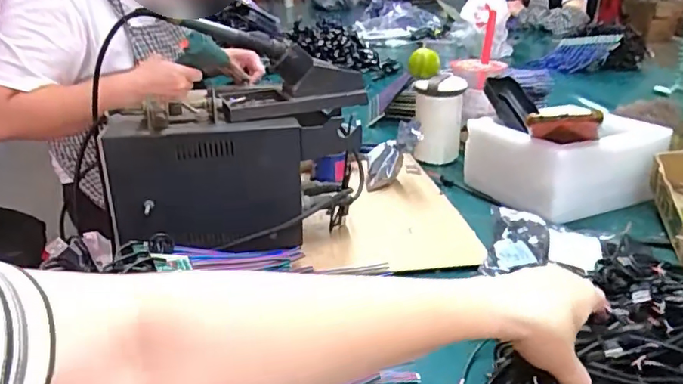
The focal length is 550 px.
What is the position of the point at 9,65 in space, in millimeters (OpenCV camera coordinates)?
(-518, -197, 853)

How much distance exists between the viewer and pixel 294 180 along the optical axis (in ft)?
1.818

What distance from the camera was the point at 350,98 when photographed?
58.5cm

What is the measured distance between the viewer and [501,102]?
0.714 metres

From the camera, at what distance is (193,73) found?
0.963 metres

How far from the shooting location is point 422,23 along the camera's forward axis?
1.939 meters

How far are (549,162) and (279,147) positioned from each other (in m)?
0.299

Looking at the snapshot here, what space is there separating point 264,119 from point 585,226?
1.267 feet

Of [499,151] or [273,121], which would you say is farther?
[499,151]

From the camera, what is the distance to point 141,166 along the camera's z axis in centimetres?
51.4

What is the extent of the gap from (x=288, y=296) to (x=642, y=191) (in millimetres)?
562

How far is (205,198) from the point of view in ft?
1.782

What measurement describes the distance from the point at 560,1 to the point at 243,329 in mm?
1951

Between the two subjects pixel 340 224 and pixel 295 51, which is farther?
pixel 340 224

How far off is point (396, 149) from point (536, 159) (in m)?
0.184

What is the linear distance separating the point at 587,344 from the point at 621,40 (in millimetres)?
1189

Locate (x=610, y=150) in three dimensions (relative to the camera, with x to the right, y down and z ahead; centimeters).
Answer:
(30.6, -4.8, 62.2)

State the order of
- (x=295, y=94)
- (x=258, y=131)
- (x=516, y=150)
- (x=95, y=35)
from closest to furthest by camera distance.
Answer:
(x=258, y=131) < (x=295, y=94) < (x=516, y=150) < (x=95, y=35)

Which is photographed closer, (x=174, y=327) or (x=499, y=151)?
(x=174, y=327)

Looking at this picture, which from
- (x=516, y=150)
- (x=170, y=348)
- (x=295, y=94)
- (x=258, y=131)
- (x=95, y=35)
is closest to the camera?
(x=170, y=348)

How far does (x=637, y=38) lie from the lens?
4.478ft

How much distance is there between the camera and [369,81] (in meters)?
1.352

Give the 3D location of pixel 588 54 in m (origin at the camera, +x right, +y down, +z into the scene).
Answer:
(0.620, -0.345, 1.370)
